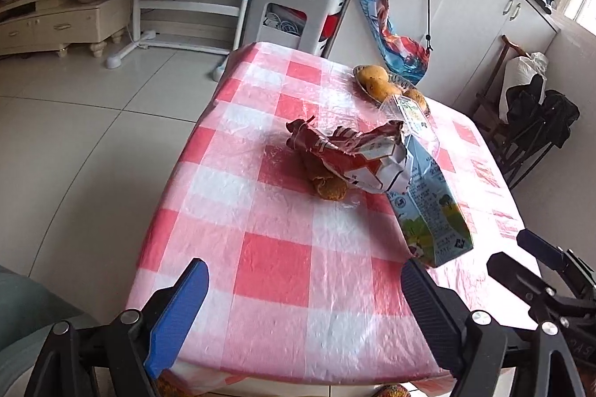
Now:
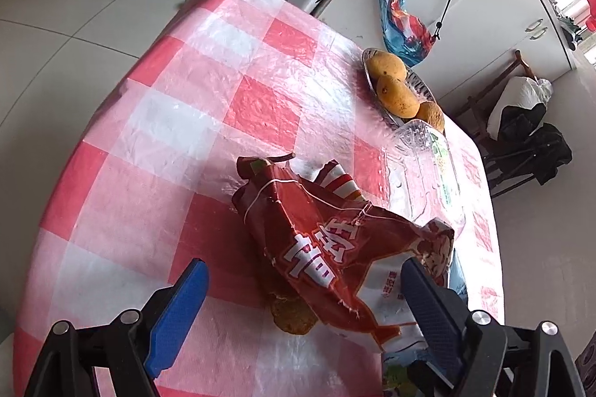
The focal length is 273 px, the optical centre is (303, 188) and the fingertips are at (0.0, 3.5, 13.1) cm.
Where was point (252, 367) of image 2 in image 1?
[310, 225]
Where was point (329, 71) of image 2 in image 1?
[333, 85]
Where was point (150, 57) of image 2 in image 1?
[224, 89]
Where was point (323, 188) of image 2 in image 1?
[337, 136]
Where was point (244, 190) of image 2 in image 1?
[292, 136]
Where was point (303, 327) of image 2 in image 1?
[336, 198]
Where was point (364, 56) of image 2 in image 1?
[354, 72]
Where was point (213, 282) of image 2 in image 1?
[281, 180]
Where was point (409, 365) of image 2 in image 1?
[418, 218]
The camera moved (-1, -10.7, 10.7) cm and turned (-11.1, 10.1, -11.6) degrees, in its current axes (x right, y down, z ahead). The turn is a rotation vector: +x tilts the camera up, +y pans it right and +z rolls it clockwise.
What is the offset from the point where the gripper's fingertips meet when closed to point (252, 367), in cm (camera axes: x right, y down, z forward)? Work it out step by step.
Same point in image 1: (310, 225)
Lens distortion: too large to triangulate
Depth ≈ 11.4 cm
Right of the camera ≈ -2.6 cm
Down from the camera ≈ 9.0 cm
Offset = (right, down, depth) - fingertips = (-2.6, 9.0, 11.4) - (0.0, 3.5, 13.1) = (-2.6, 5.5, -1.7) cm
Would closing now pinch that exact spot? no
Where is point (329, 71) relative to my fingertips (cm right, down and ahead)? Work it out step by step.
Same point in image 1: (333, 85)
Lens distortion: small
Corrected for the turn = (333, 85) rotated by (11.1, -10.1, 11.6) degrees = (313, 25)
Disparity in y = 25 - 71 = -46 px
Pixels from centre = 25 - 188 = -163 px
Depth = (focal length × move down - pixels from centre × move ahead) / disparity = (273 × (-10.7) - (-163) × 10.7) / (-46) = (-2921.1 - (-1744.1)) / (-46) = -1177 / (-46) = 25.6 cm
Right of the camera ≈ 2.6 cm
Down from the camera ≈ -11.8 cm
Offset = (right, down, depth) - fingertips = (2.6, -11.8, 25.6) - (0.0, 3.5, 13.1) = (2.6, -15.3, 12.5) cm
Would closing now pinch that exact spot? no
